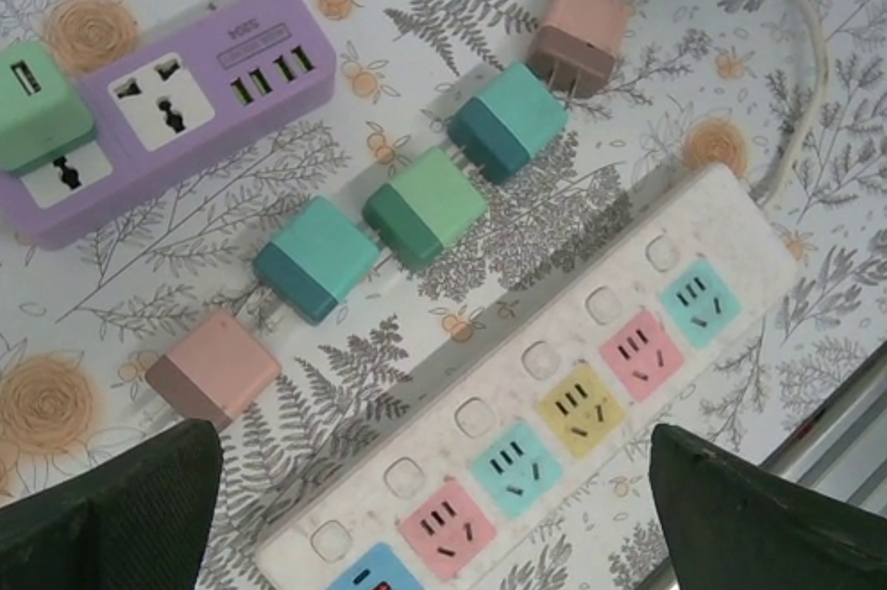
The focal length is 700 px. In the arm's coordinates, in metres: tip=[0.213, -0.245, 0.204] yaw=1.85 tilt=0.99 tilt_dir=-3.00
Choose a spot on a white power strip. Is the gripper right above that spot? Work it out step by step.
White power strip: at (728, 222)
Spot straight below the gripper: (350, 430)
Offset right in the image ≈ 0.187 m
Offset up in the image ≈ 0.105 m
Image right, in the arm's axes = (cos(yaw), sin(yaw)) = (cos(1.85), sin(1.85)) = (-0.276, 0.961)
Image up, in the arm's axes = (-sin(yaw), cos(yaw)) = (-0.961, -0.276)
Move = offset right × image right + offset up × image up = 0.187 × (-0.276, 0.961) + 0.105 × (-0.961, -0.276) = (-0.153, 0.151) m
Target = tip + move = (0.213, -0.245) + (-0.153, 0.151) = (0.060, -0.094) m
Distance to move = √((-0.153)² + 0.151²) = 0.215 m
Lined up (within 0.02 m)? 0.215 ≥ 0.02, so no
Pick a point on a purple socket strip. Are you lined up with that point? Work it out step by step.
Purple socket strip: at (228, 29)
Spot straight below the gripper: (350, 430)
Offset right in the image ≈ -0.060 m
Offset up in the image ≈ 0.175 m
Image right, in the arm's axes = (cos(yaw), sin(yaw)) = (cos(1.85), sin(1.85)) = (-0.276, 0.961)
Image up, in the arm's axes = (-sin(yaw), cos(yaw)) = (-0.961, -0.276)
Move = offset right × image right + offset up × image up = -0.060 × (-0.276, 0.961) + 0.175 × (-0.961, -0.276) = (-0.152, -0.106) m
Target = tip + move = (0.213, -0.245) + (-0.152, -0.106) = (0.061, -0.351) m
Distance to move = √((-0.152)² + (-0.106)²) = 0.185 m
Lined up (within 0.02 m)? 0.185 ≥ 0.02, so no
